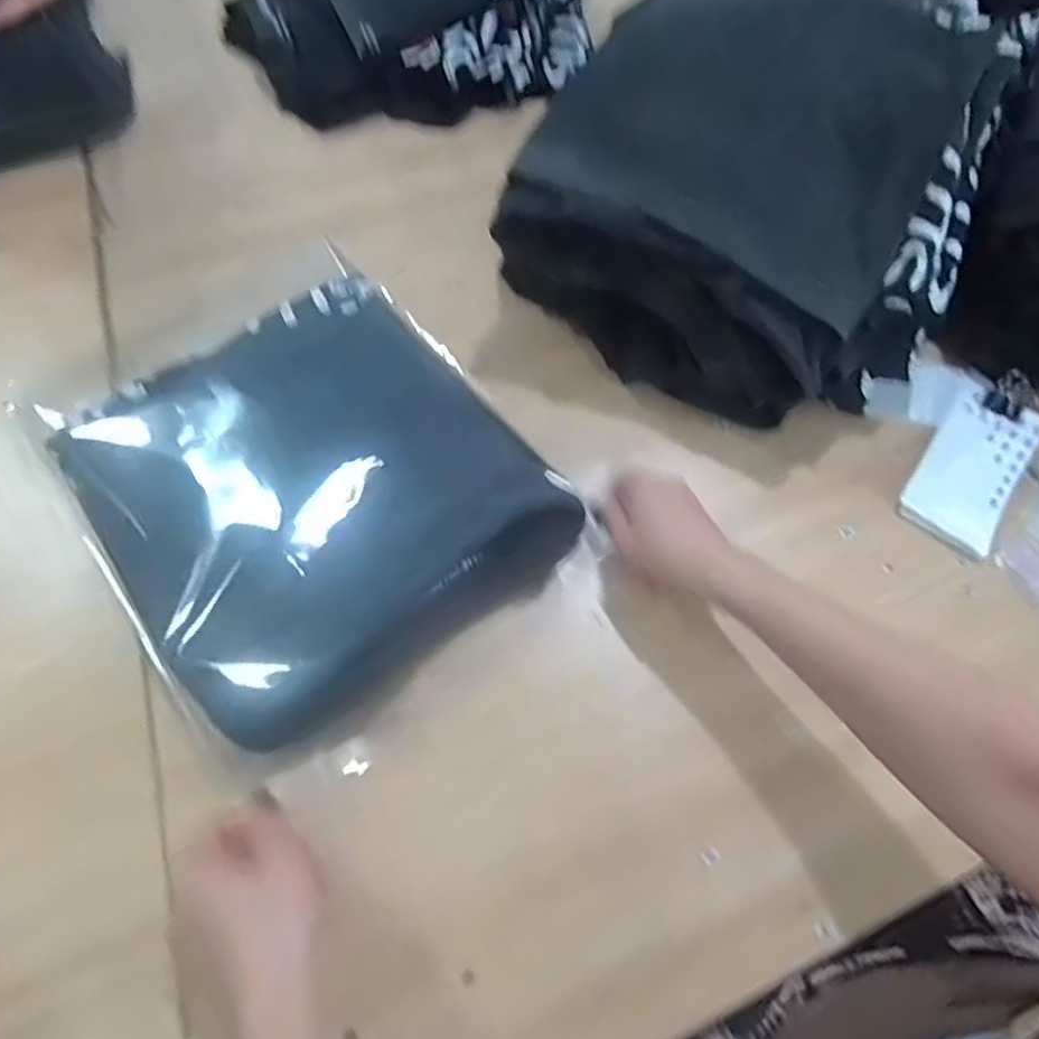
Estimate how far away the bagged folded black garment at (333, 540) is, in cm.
56.0
